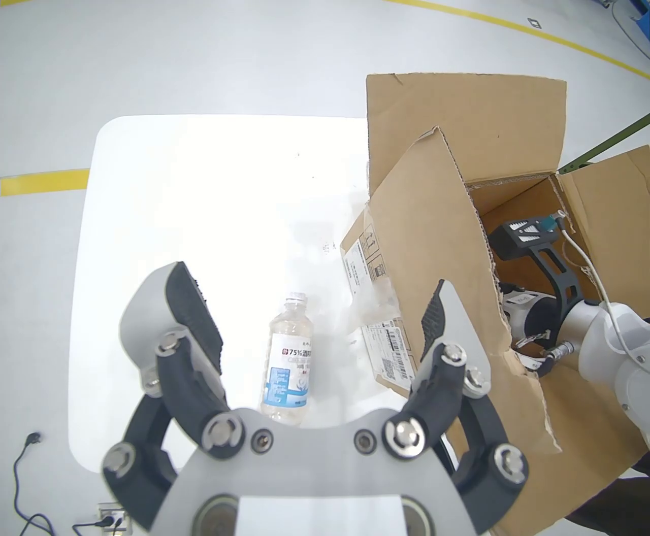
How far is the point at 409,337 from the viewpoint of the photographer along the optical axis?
0.816 ft

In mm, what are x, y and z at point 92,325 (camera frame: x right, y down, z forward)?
(-349, 85, 359)

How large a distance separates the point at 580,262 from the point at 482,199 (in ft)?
0.520

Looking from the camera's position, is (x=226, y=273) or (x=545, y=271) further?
(x=226, y=273)

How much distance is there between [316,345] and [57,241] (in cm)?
47.9

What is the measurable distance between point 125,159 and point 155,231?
15.0cm

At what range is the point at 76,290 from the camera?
0.366 m

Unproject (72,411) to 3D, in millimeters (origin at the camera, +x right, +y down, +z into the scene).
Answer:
(-359, 208, 326)

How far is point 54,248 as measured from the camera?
0.379 m

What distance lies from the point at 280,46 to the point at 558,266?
0.687m

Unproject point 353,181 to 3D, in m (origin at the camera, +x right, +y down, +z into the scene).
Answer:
(0.079, -0.187, 0.505)

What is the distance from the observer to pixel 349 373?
41.9cm

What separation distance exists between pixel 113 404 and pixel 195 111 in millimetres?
544

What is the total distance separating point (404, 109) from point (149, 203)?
17.30 inches

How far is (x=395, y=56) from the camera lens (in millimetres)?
575

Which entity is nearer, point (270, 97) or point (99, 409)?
point (99, 409)

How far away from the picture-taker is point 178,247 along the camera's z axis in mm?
426

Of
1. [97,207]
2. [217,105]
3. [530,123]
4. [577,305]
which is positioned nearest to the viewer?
[577,305]

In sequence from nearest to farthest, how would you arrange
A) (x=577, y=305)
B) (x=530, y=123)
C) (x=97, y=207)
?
(x=577, y=305)
(x=530, y=123)
(x=97, y=207)

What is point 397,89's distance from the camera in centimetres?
23.7

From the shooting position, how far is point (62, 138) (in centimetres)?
42.6

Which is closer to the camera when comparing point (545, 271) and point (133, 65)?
point (545, 271)

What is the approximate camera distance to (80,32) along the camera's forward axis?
1.610 ft
